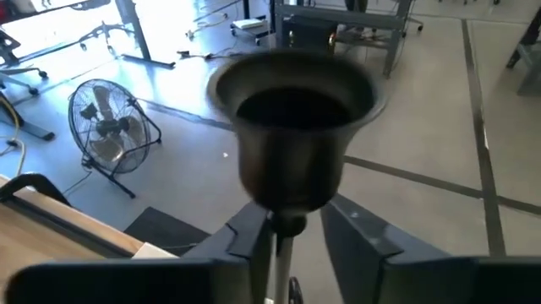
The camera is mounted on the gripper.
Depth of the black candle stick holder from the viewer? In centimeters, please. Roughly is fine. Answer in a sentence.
The black candle stick holder sits about 6 cm away.
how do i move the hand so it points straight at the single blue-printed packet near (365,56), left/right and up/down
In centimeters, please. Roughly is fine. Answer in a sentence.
I don't see the single blue-printed packet anywhere in the frame.
